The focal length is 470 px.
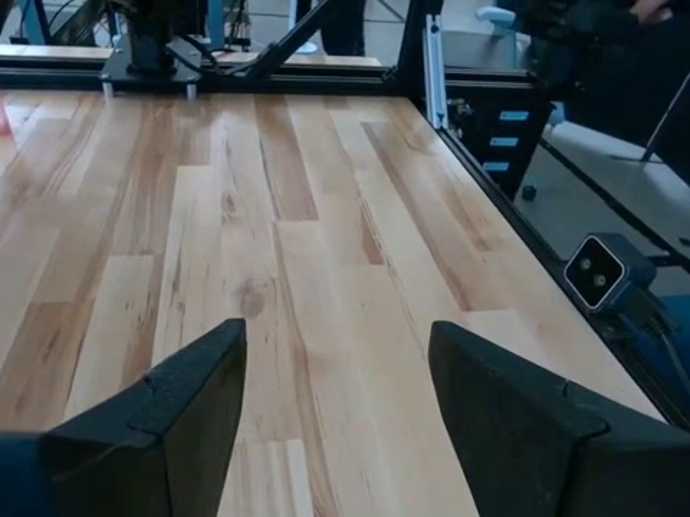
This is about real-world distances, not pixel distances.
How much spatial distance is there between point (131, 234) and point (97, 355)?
12.6cm

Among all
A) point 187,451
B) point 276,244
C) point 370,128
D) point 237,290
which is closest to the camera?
point 187,451

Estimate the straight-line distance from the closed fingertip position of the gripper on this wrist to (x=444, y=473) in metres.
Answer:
0.183

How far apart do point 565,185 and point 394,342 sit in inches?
94.04

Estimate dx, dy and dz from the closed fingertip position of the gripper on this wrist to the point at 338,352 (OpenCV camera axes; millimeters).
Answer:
(-5, 42, 200)

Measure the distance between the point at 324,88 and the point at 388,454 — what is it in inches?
20.87

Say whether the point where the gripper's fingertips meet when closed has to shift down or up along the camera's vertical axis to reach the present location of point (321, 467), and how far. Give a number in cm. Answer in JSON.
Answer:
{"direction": "down", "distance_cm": 9.2}

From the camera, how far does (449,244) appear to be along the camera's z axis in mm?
419

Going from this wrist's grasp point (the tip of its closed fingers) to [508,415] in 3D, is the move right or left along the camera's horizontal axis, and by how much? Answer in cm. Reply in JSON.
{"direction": "right", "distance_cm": 2.6}

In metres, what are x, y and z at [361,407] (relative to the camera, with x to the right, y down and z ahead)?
(0.009, 0.089, 0.280)

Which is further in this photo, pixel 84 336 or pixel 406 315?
pixel 406 315

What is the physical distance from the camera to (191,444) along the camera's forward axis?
6.5cm

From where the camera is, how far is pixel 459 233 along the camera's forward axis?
17.11 inches

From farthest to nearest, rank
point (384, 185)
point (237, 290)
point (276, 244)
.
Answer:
point (384, 185) → point (276, 244) → point (237, 290)

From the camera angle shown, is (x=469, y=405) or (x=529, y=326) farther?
(x=529, y=326)

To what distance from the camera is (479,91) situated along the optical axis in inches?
27.51

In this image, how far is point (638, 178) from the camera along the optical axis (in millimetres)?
2576

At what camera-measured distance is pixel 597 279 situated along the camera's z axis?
354mm

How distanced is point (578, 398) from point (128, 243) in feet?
1.186

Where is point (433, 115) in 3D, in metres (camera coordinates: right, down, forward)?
(0.114, -0.186, 0.619)

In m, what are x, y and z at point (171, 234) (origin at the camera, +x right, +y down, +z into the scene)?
(-0.145, -0.020, 0.380)

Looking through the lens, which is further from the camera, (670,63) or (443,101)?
(670,63)

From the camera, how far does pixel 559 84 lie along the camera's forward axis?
0.726 m

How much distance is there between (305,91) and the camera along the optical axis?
0.651m

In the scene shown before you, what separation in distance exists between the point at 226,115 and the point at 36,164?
8.79 inches

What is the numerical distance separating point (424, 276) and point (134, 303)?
0.222 metres

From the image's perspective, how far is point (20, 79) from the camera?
562 mm
